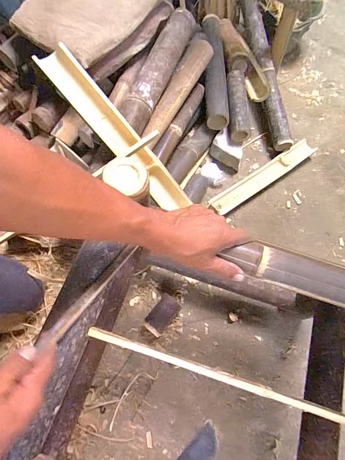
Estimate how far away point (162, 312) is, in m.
0.719
